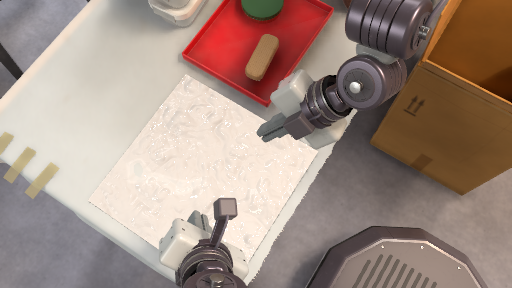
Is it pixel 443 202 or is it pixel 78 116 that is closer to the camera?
pixel 78 116

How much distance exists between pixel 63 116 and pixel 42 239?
0.845 meters

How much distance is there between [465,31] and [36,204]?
1569mm

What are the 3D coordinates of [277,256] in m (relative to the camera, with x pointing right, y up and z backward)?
(0.071, -0.372, -1.503)

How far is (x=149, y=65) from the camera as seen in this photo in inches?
35.53

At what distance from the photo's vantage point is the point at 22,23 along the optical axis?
1833 millimetres

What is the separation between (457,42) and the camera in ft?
5.136

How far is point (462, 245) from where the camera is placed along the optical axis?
1503 millimetres

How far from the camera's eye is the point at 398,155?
157.5 cm

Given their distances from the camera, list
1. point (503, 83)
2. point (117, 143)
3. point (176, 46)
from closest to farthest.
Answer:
point (117, 143)
point (176, 46)
point (503, 83)

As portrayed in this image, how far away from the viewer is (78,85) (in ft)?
2.922

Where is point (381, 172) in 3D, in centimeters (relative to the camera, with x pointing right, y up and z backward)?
(44.0, -10.0, -159.3)

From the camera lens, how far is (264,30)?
920 millimetres

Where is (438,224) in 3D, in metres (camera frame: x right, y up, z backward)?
(0.613, -0.270, -1.528)

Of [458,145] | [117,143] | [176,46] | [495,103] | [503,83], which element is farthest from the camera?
[503,83]

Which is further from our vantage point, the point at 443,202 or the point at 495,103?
the point at 443,202

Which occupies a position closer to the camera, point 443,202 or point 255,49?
point 255,49

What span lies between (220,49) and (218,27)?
0.052 metres

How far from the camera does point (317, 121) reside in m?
0.632

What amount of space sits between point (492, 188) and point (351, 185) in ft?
1.584

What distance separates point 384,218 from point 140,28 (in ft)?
3.373

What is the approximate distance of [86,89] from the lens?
2.911ft

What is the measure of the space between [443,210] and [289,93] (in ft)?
3.686
